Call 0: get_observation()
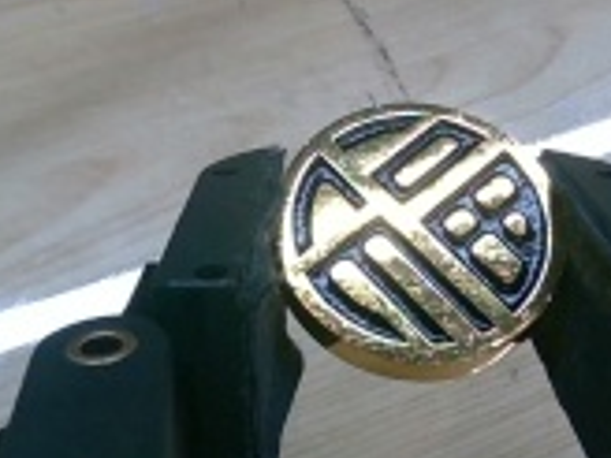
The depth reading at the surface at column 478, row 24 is 8 inches.
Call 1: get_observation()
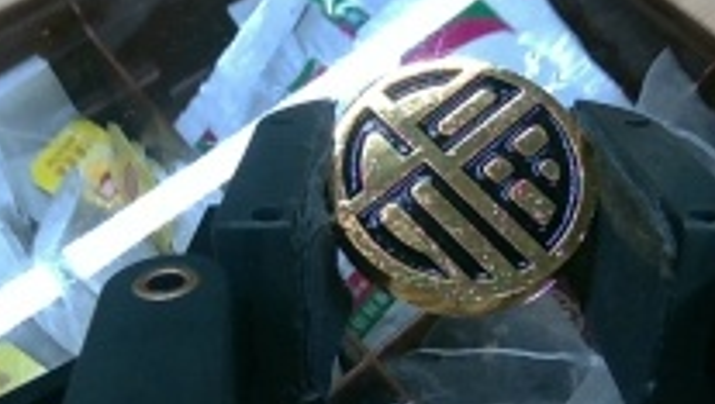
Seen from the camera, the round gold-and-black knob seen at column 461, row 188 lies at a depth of 4 inches.
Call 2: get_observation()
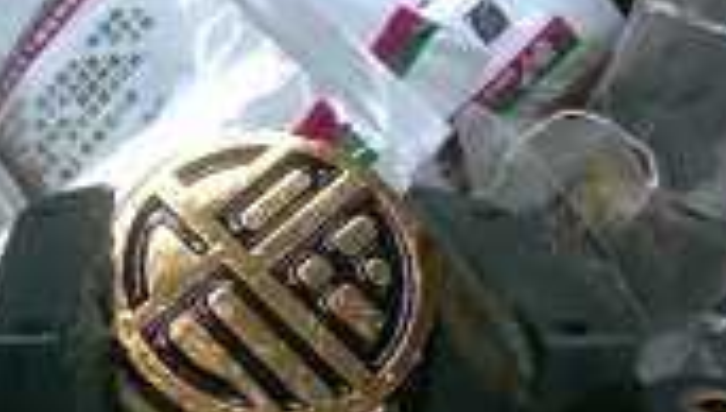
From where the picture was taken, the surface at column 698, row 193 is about 6 inches away.
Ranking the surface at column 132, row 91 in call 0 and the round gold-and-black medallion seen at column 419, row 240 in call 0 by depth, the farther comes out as the surface at column 132, row 91 in call 0.
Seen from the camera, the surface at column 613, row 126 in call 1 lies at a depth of 4 inches.
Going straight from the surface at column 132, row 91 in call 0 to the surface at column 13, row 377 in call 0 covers 3 inches.
